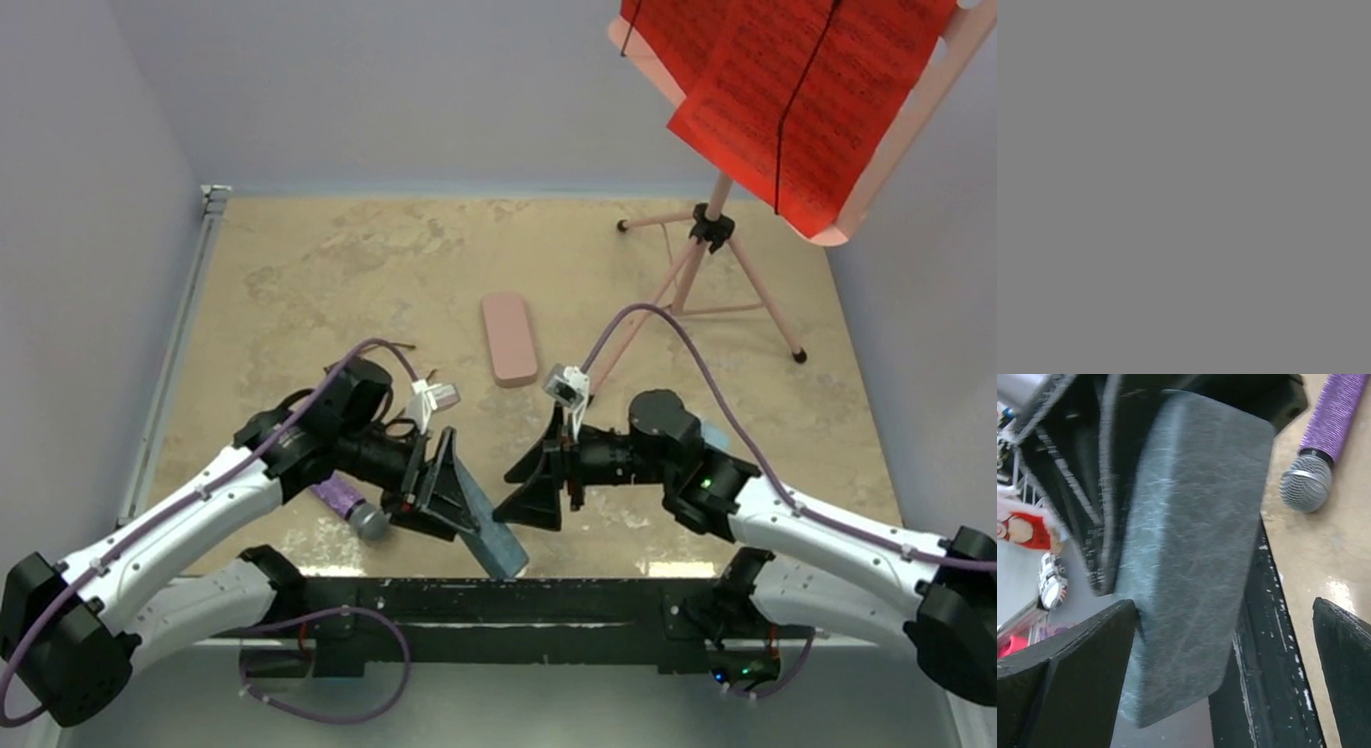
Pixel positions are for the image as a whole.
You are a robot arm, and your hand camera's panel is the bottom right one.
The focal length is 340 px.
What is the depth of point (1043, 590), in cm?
66.3
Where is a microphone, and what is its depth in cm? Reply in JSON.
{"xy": [1312, 483], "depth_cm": 32.5}
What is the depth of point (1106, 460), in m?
0.129
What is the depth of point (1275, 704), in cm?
31.0
